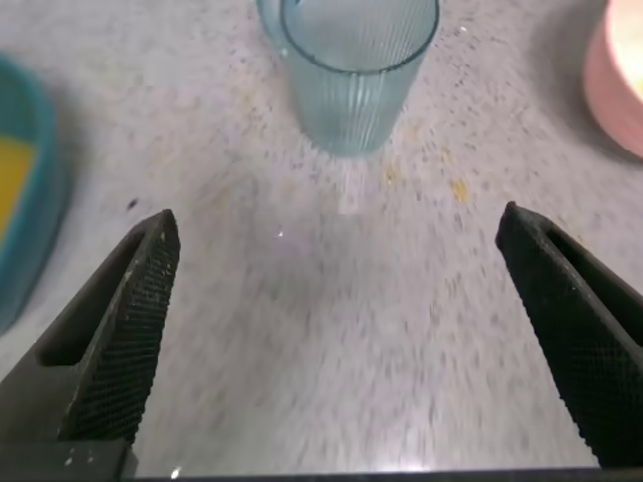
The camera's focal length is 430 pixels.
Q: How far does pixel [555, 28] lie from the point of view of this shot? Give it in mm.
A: Somewhere near 349mm.
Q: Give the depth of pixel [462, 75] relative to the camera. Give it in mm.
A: About 339mm.
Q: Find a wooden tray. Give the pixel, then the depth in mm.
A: I don't see any wooden tray in this image.
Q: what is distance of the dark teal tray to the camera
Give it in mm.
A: Estimated at 319mm.
